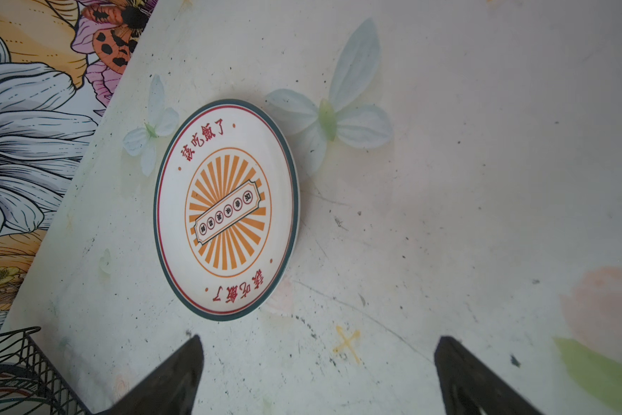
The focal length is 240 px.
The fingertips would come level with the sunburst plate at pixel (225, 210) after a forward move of 13.7 cm.
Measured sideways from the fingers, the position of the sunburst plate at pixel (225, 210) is 8.4 cm left.
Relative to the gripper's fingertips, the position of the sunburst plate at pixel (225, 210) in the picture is higher.
